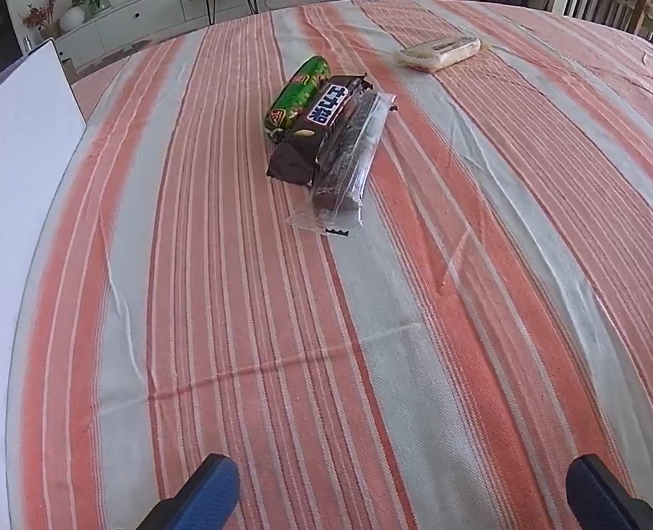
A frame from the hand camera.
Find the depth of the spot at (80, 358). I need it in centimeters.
14.9 centimeters
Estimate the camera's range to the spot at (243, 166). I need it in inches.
8.3 inches
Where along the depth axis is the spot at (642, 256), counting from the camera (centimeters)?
15.0 centimeters
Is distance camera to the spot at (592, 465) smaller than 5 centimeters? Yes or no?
no
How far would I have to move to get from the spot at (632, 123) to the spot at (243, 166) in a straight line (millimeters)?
304 millimeters
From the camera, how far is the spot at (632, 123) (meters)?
0.238 meters
